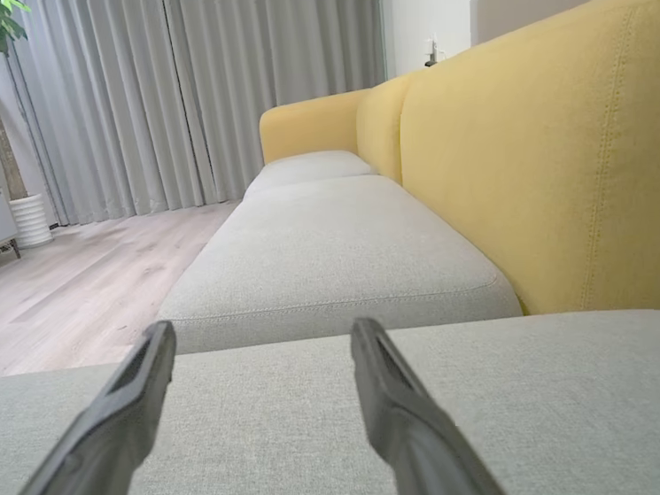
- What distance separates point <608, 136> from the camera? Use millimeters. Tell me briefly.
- The estimated depth of point <608, 136> from the camera is 534 millimeters.
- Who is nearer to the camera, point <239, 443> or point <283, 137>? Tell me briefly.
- Checking point <239, 443> against point <283, 137>, the one with less depth is point <239, 443>.
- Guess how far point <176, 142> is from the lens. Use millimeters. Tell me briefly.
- Looking through the camera, point <176, 142> is about 3528 millimeters away.
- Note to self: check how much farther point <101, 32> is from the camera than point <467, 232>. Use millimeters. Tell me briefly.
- How much farther point <101, 32> is than point <467, 232> from the camera: 2383 millimeters.
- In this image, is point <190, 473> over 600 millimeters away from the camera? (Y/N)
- N
